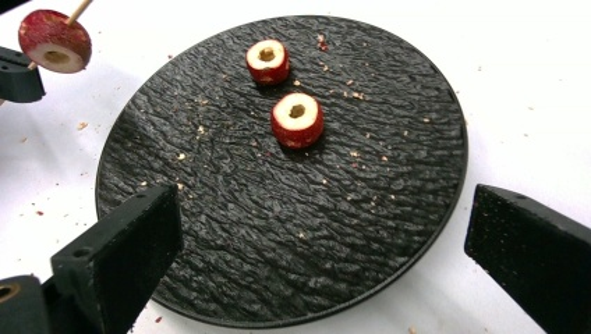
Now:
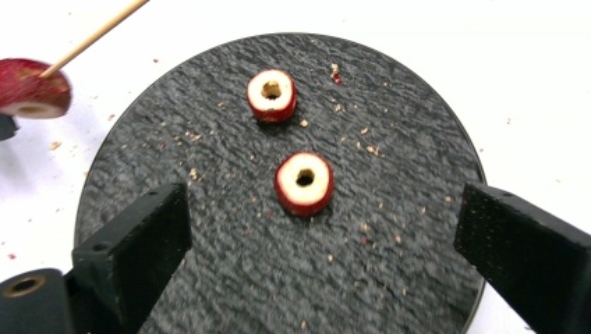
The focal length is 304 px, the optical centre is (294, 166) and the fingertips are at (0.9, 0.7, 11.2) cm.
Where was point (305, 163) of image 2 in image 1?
[296, 100]
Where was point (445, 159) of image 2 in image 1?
[423, 95]
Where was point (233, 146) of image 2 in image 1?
[236, 105]
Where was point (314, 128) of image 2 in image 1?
[305, 86]
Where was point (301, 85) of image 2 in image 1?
[293, 55]
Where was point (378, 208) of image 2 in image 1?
[365, 138]
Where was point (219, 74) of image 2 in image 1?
[223, 53]
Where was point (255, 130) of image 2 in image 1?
[256, 93]
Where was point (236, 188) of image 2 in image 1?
[239, 137]
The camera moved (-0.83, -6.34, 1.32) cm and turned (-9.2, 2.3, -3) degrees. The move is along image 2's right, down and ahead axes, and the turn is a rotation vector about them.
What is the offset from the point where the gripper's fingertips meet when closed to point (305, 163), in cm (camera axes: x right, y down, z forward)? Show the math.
In image 1: (296, 100)
Lens distortion: small
Without the rotation = (296, 100) rotated by (9.2, -2.3, 3) degrees = (289, 46)
Disparity in y = 46 − 163 = -117 px
Pixels from centre = 46 − 166 = -120 px
Depth = (focal length × move down − pixels from centre × move ahead) / disparity = (304 × (-6.34) − (-120) × 1.32) / (-117) = (-1927.36 − (-158.4)) / (-117) = -1768.96 / (-117) = 15.1 cm
Right of the camera = (x − centre x) × depth / focal length = (305 − 294) × 15.1 / 304 = 0.5 cm
Down from the camera = (y − centre y) × depth / focal length = (163 − 166) × 15.1 / 304 = -0.1 cm
From the fingertips = (right, down, depth) − fingertips = (0.5, -0.1, 15.1) − (0.9, 0.7, 11.2) = (-0.4, -0.8, 3.9) cm
Is that point where the fingertips would close? no
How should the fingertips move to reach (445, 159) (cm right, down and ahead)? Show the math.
In image 1: (423, 95)
Lens distortion: small
Without the rotation = (423, 95) rotated by (9.2, -2.3, 3) degrees = (420, 50)
Disparity in y = 50 − 159 = -109 px
Pixels from centre = 50 − 166 = -116 px
Depth = (focal length × move down − pixels from centre × move ahead) / disparity = (304 × (-6.34) − (-116) × 1.32) / (-109) = (-1927.36 − (-153.12)) / (-109) = -1774.24 / (-109) = 16.3 cm
Right of the camera = (x − centre x) × depth / focal length = (445 − 294) × 16.3 / 304 = 8.1 cm
Down from the camera = (y − centre y) × depth / focal length = (159 − 166) × 16.3 / 304 = -0.4 cm
From the fingertips = (right, down, depth) − fingertips = (8.1, -0.4, 16.3) − (0.9, 0.7, 11.2) = (7.2, -1.1, 5.1) cm
Is that point where the fingertips would close? no
